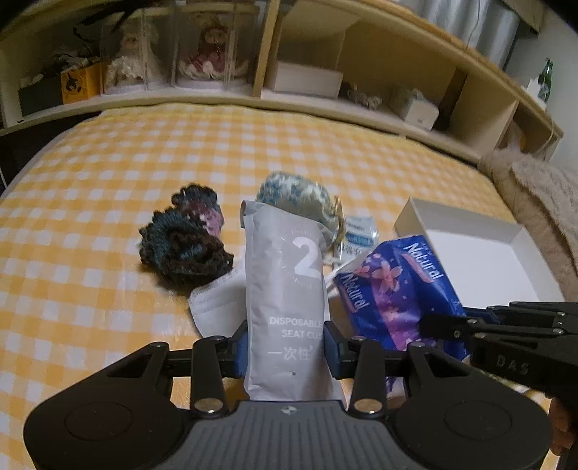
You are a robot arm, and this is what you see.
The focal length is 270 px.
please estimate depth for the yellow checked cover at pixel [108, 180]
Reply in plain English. Looking through the camera, the yellow checked cover at pixel [108, 180] is about 0.28m away.
